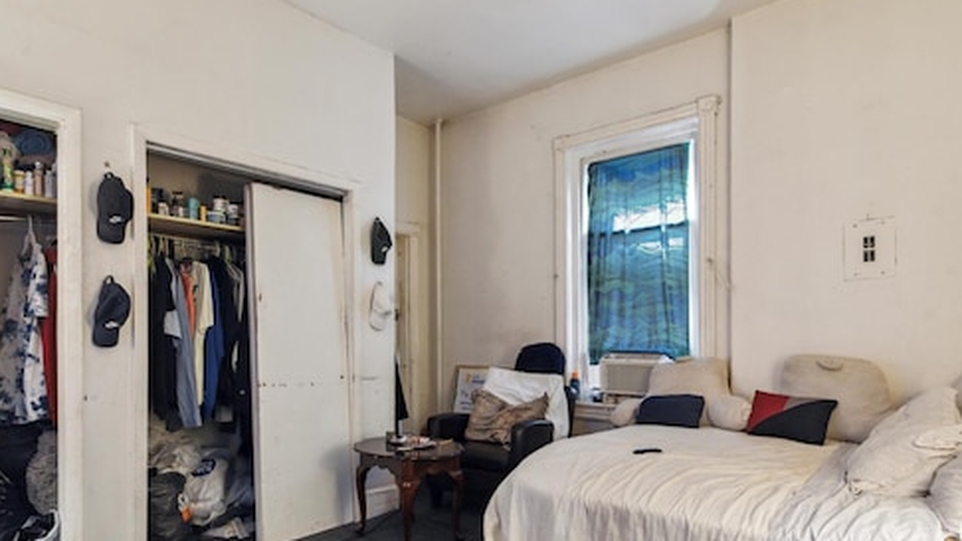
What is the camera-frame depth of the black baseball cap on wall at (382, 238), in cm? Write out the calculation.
Edge pixels: (379, 217), (379, 265)
Actual size parallel to the image plane ≈ 31.4 cm
Size in pixels = 265 − 217 = 48 px
Focal length ≈ 580 px
Distance from the camera = focal length × actual size / size in pixels = 580 × 31.4 / 48 = 379.4 cm
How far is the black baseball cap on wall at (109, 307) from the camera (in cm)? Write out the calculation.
Edge pixels: (120, 283), (100, 347)
Actual size parallel to the image plane ≈ 30.0 cm
Size in pixels = √((120 − 100)² + (347 − 283)²) = 67 px
Distance from the camera = focal length × actual size / size in pixels = 580 × 30.0 / 67 = 259.7 cm
